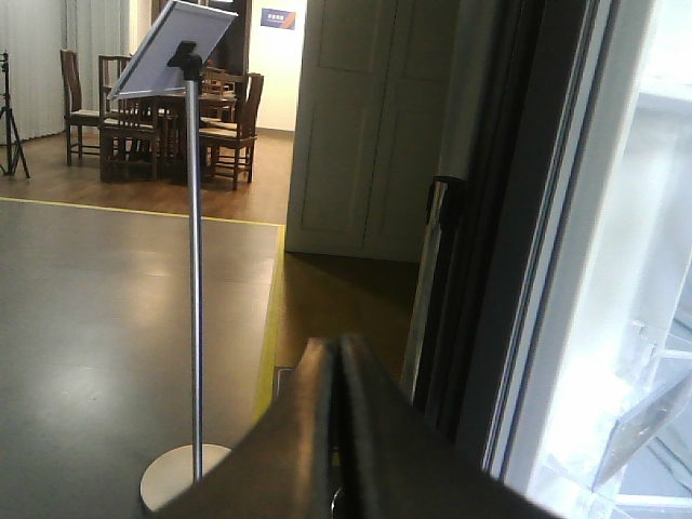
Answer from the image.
The distance between the lens and the surface at column 32, row 319 is 2.13 metres.
Along the camera's viewing axis, the surface at column 625, row 89 is 0.43 metres out.
Judging by eye, the surface at column 338, row 58 is 3.06 metres from the camera.
Along the camera's viewing axis, the surface at column 397, row 39 is 3.04 metres out.
